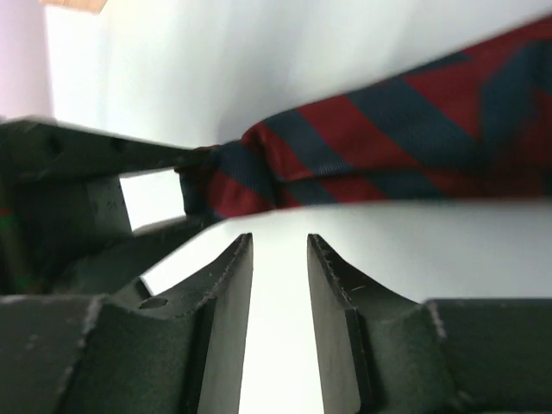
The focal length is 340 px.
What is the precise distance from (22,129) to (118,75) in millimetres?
289

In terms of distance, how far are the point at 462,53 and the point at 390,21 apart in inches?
1.57

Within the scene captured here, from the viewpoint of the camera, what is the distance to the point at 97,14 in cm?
39.9

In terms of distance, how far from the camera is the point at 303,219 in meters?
0.212

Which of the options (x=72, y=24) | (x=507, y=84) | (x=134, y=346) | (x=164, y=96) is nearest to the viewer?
(x=134, y=346)

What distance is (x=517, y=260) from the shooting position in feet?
0.423

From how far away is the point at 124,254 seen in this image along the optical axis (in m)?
0.153

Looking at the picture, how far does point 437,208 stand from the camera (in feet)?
0.490

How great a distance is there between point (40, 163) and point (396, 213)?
155mm

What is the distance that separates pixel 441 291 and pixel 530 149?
7.3 centimetres

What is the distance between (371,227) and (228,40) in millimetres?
163

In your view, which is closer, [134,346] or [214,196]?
[134,346]

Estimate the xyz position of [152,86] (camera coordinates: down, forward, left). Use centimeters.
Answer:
(-11.7, 32.6, 11.9)

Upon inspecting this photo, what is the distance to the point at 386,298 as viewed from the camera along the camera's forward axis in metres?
0.077

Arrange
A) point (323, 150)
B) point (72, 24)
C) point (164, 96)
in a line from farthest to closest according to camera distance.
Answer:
point (72, 24) > point (164, 96) > point (323, 150)

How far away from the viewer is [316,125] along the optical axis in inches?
7.00

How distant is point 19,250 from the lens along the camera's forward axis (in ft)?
0.418

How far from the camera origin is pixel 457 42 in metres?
0.134

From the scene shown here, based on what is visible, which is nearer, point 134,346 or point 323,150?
point 134,346

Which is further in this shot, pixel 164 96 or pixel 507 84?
pixel 164 96

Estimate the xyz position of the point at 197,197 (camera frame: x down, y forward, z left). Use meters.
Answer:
(-0.007, 0.215, 0.050)

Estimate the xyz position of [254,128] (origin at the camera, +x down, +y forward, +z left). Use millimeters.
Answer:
(-50, 210, 13)

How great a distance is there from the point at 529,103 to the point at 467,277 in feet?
0.241
